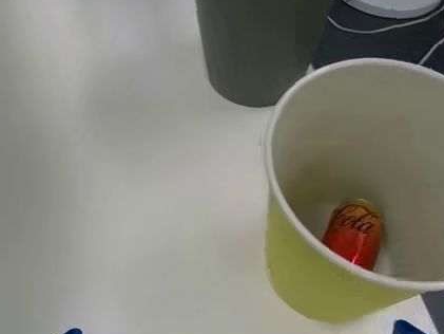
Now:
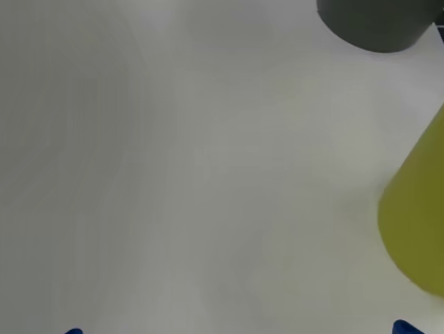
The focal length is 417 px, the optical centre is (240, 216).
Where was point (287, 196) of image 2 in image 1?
[185, 254]
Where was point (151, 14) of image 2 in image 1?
[57, 107]
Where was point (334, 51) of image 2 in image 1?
[223, 111]
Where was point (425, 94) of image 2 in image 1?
hidden
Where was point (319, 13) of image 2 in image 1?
[207, 78]
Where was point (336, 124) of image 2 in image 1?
[227, 180]
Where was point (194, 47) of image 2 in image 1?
[97, 131]
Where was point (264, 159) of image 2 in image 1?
[163, 224]
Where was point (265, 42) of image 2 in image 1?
[160, 115]
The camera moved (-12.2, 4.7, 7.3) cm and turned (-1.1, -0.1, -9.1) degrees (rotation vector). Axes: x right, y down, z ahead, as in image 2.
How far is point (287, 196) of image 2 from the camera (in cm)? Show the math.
In image 1: (185, 254)
Lens distortion: small
With the camera's turn undone = (185, 254) rotated by (1.1, 0.1, 9.1) degrees = (181, 237)
Parallax in x = 181 - 287 = -106 px
Pixels from centre = 181 - 240 = -59 px
Depth = (focal length * move right - pixels from centre * move ahead) / parallax = (417 * (-12.2) - (-59) * 7.3) / (-106) = (-5087.4 - (-430.7)) / (-106) = -4656.7 / (-106) = 43.9 cm
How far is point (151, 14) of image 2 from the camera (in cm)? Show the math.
In image 1: (57, 107)
Lens distortion: small
With the camera's turn undone = (57, 107) rotated by (1.1, 0.1, 9.1) degrees = (77, 71)
Parallax in x = 77 - 151 = -74 px
Pixels from centre = 77 - 240 = -163 px
Depth = (focal length * move right - pixels from centre * move ahead) / parallax = (417 * (-12.2) - (-163) * 7.3) / (-74) = (-5087.4 - (-1189.9)) / (-74) = -3897.5 / (-74) = 52.7 cm
